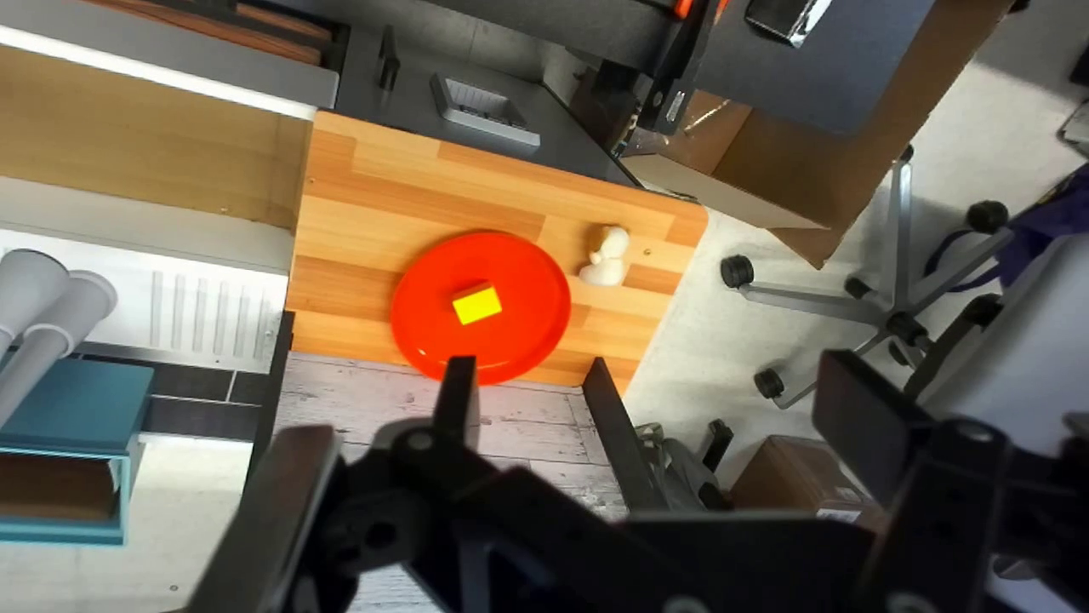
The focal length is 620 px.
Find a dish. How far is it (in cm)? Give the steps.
Pixel: (527, 272)
Opposite edges: (390, 297), (569, 317)
Span in the image = √((569 − 390)² + (317 − 297)²) = 180 px
Real span ≈ 18.5 cm
Distance = focal length × real span / span in the image = 620 × 18.5 / 180 = 63.7 cm
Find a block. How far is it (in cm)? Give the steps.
Pixel: (476, 305)
Opposite edges: (457, 314), (497, 297)
Span in the image = √((497 − 457)² + (314 − 297)²) = 43 px
Real span ≈ 4.4 cm
Distance = focal length × real span / span in the image = 620 × 4.4 / 43 = 63.4 cm
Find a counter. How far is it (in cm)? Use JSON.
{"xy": [365, 204], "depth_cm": 56.6}
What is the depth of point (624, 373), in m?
0.737
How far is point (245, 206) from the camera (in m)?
0.642
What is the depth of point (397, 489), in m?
0.111
